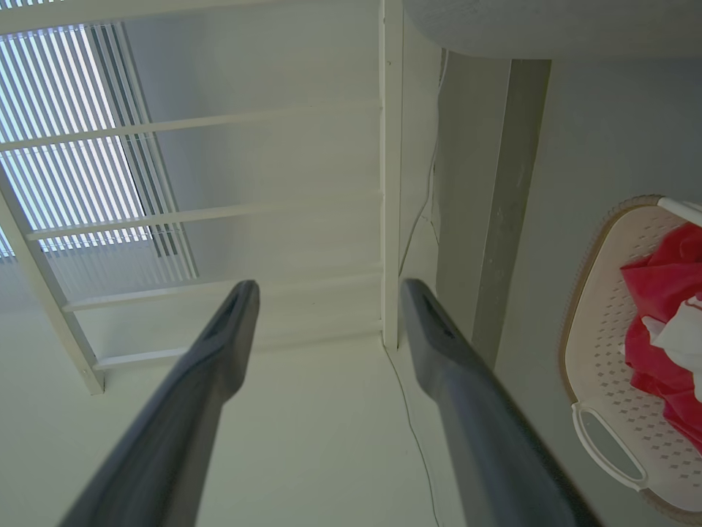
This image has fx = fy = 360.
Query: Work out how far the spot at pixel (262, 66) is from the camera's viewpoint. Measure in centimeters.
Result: 87.8
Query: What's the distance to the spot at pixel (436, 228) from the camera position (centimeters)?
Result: 106.6
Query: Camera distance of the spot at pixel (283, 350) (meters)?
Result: 1.030
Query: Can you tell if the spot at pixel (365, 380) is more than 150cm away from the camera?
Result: no
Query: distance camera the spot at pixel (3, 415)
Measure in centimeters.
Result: 92.7
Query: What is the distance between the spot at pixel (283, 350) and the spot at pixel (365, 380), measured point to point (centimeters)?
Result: 25.2
